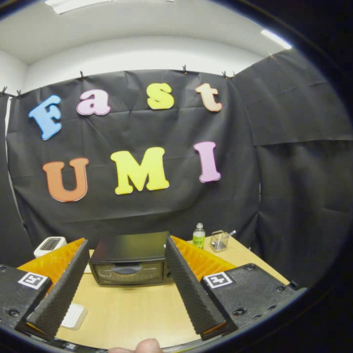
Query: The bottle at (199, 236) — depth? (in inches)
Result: Approximately 29.2 in.
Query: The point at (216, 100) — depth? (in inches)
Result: Approximately 43.8 in.
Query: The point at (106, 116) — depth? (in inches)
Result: Approximately 35.0 in.
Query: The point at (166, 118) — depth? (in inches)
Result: Approximately 39.2 in.
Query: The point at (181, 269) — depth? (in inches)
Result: Approximately 3.8 in.
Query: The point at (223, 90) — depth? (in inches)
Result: Approximately 44.8 in.
